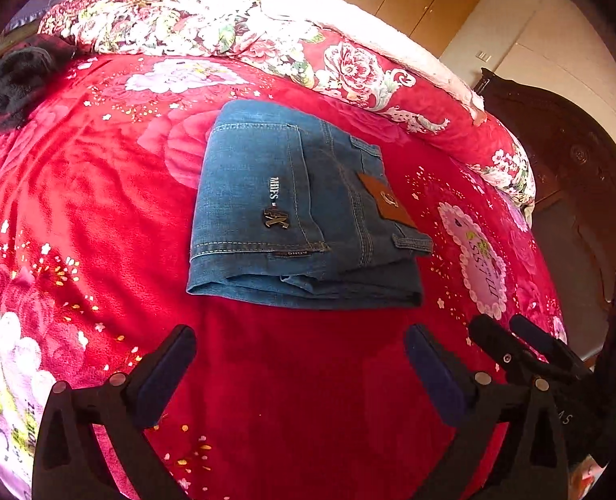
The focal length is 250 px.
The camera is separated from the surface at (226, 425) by 11.9 cm.
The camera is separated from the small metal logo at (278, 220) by 17.9 cm.
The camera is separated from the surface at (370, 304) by 21.0 cm.
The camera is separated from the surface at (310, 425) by 13.9 cm.
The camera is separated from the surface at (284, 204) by 18.6 cm.
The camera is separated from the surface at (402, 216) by 23.9 cm.
